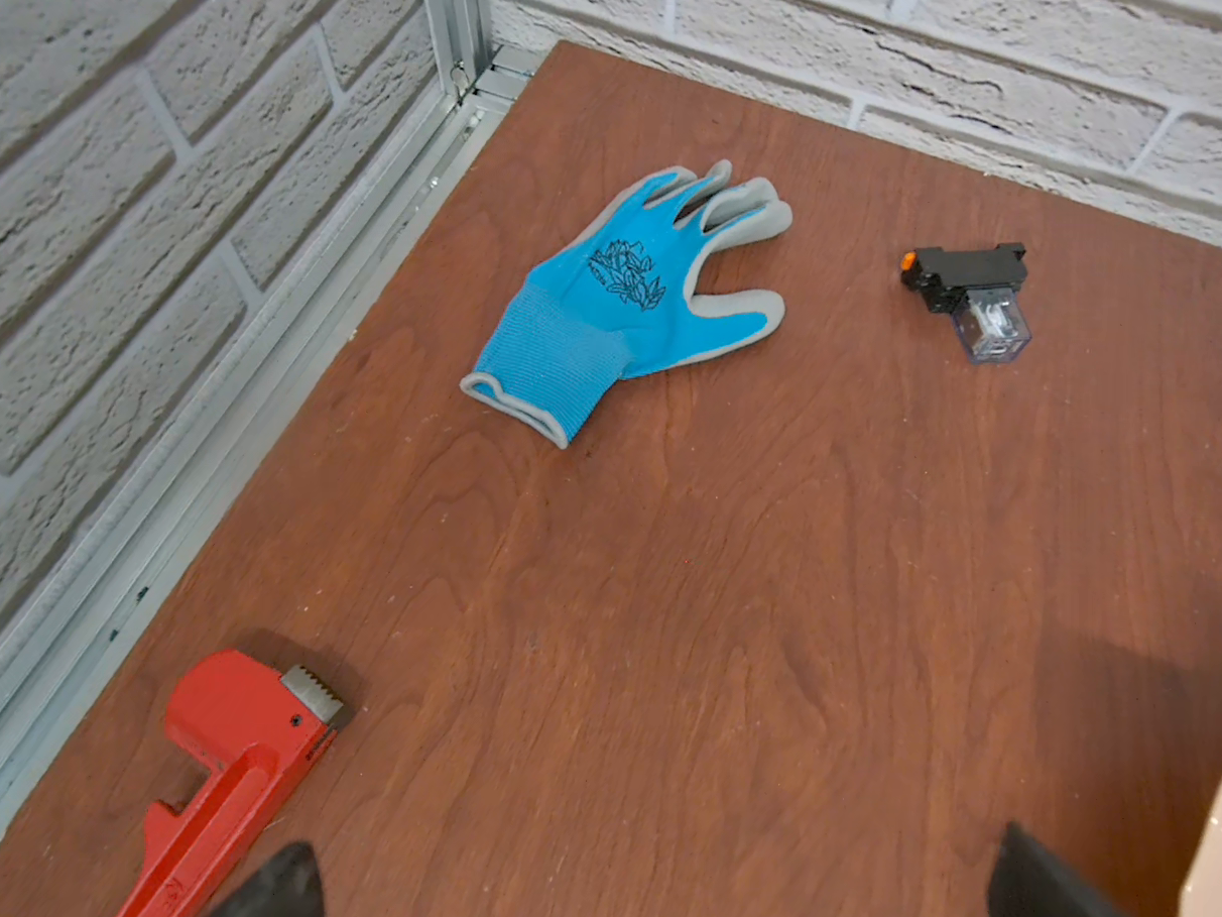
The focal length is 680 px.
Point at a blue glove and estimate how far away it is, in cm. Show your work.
Position in the image: (606, 317)
Edges: (464, 391), (790, 209)
Apparent span = √((790 - 464)² + (391 - 209)²) = 373 px
Physical span ≈ 22.0 cm
Depth = focal length · physical span / apparent span = 680 · 22.0 / 373 = 40.1 cm
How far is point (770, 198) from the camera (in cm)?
42.7
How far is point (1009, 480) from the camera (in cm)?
36.6
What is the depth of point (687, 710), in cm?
29.5
